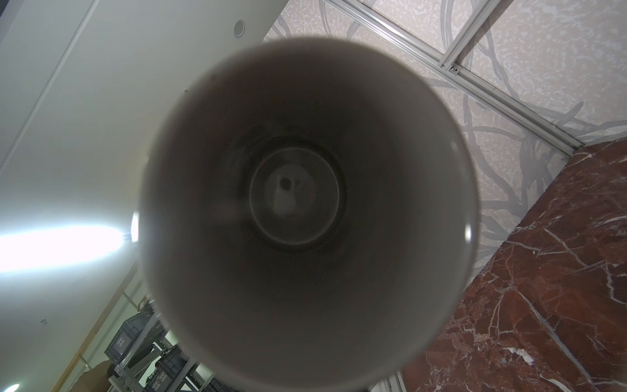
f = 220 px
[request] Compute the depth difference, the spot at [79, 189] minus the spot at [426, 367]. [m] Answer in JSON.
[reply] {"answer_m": 1.047}
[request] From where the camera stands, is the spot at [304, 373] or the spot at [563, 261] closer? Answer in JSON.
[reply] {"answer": "spot at [304, 373]"}
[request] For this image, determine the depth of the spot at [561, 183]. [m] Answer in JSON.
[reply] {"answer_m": 0.529}
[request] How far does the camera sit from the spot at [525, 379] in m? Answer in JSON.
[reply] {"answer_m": 0.344}
